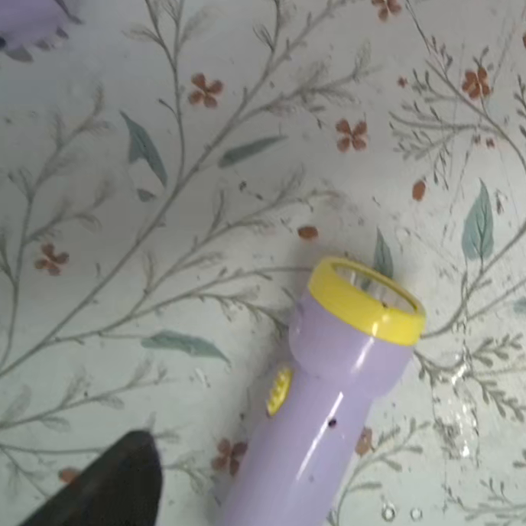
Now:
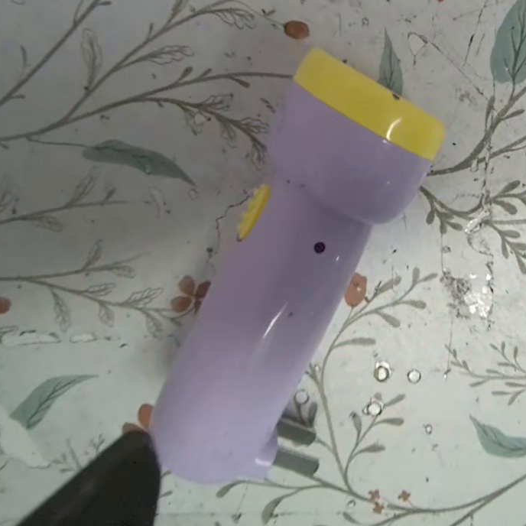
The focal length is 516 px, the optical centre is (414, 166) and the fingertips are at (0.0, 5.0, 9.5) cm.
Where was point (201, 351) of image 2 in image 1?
[238, 515]
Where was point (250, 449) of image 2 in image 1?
out of view
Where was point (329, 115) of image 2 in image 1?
[334, 321]
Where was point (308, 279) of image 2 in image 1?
[324, 449]
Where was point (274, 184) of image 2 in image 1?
[295, 373]
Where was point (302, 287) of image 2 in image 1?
[319, 457]
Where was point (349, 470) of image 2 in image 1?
out of view
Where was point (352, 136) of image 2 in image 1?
[352, 337]
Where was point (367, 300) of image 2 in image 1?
[373, 449]
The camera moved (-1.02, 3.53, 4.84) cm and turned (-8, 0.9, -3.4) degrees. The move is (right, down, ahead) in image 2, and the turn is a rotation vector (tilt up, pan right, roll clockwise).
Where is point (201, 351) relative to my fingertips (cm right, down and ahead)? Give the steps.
Match in image 1: (238, 515)
Lens distortion: small, but non-square pixels can throw off triangulation
Depth ≈ 14.9 cm
Right of the camera ≈ -6.1 cm
Down from the camera ≈ 5.0 cm
From the fingertips = (right, down, depth) − fingertips = (-6.1, 5.0, 14.9) − (0.0, 5.0, 9.5) = (-6.1, 0.0, 5.4) cm
Would closing now pinch that exact spot? no
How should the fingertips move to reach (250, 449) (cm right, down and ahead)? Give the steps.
Match in image 1: out of view, so can't triangulate
Depth ≈ 15.4 cm
Right of the camera ≈ -4.9 cm
Down from the camera ≈ 7.9 cm
From the fingertips = (right, down, depth) − fingertips = (-4.9, 7.9, 15.4) − (0.0, 5.0, 9.5) = (-4.9, 2.9, 5.9) cm
Would closing now pinch that exact spot? no
